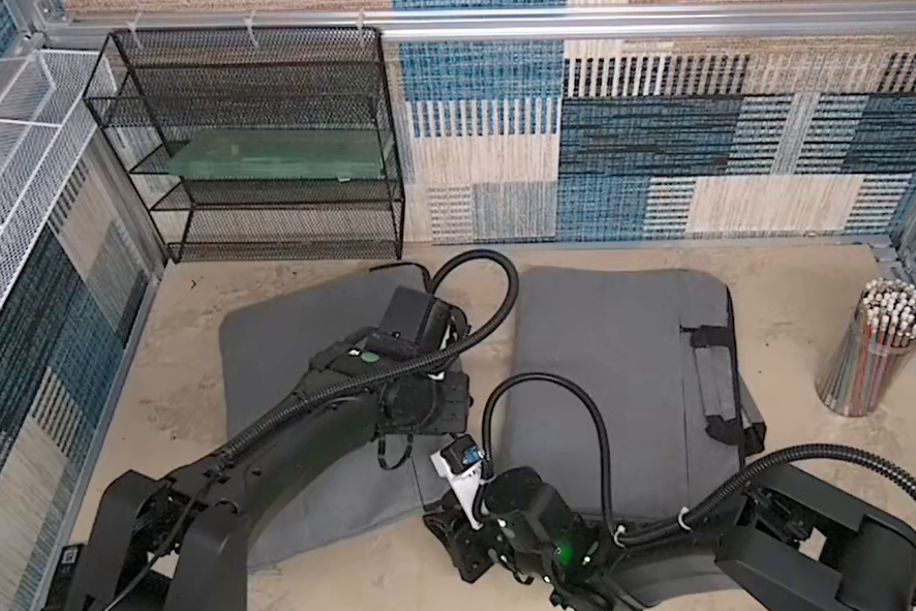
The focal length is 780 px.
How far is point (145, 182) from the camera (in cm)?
115.9
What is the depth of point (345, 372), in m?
0.645
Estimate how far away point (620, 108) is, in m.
1.088
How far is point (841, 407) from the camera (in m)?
1.034
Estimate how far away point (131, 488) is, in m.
0.490
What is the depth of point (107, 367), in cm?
112.8
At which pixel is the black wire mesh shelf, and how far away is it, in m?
(246, 143), 0.996 m
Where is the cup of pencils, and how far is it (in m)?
(890, 317), 0.900 m
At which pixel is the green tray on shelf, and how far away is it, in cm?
(283, 156), 95.1 cm
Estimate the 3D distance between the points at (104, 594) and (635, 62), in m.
0.861
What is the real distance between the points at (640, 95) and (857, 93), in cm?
29.8
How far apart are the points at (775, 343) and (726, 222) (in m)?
0.236
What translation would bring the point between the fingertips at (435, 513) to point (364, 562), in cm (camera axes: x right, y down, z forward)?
-8.2, 5.6, -0.8
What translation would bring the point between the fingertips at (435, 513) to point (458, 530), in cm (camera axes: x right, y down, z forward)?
3.3, -0.6, -10.0
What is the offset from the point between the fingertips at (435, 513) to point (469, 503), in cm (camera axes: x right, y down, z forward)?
4.5, -3.6, -10.8
